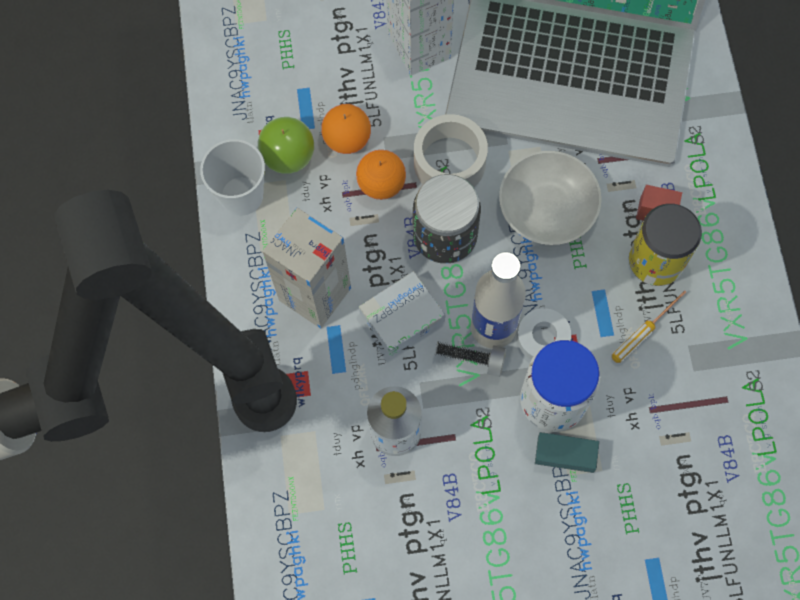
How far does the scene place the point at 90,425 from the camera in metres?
1.14

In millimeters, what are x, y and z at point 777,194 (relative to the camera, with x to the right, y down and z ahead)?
(744, -208, 2426)

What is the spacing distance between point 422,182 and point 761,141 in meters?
1.07

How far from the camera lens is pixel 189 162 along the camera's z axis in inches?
97.00

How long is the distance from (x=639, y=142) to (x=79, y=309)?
90.7 cm

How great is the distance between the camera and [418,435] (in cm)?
151.3

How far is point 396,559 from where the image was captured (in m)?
1.51

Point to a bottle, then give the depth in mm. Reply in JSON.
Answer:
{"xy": [498, 303], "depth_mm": 1440}

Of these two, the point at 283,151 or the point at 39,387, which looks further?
the point at 283,151

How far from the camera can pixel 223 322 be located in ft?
4.05

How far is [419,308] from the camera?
1.58m

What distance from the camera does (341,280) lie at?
1.55m

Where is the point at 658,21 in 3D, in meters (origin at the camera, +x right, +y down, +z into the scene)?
(0.362, -0.390, 1.722)

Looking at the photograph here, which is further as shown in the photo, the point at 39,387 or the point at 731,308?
the point at 731,308

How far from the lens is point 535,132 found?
5.490ft

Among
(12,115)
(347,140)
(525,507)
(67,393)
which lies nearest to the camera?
(67,393)

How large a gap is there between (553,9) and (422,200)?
0.39 metres

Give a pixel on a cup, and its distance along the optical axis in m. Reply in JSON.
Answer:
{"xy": [234, 175], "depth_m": 1.660}

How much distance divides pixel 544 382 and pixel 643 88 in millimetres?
495
